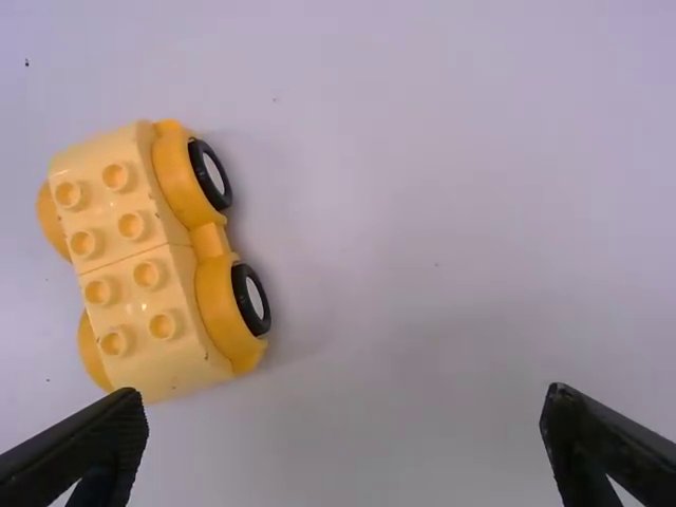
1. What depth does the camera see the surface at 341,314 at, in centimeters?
The camera is 16.0 centimeters from the surface at 341,314.
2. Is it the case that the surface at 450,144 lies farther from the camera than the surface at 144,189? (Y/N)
Y
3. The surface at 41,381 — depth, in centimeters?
Approximately 16.8 centimeters.
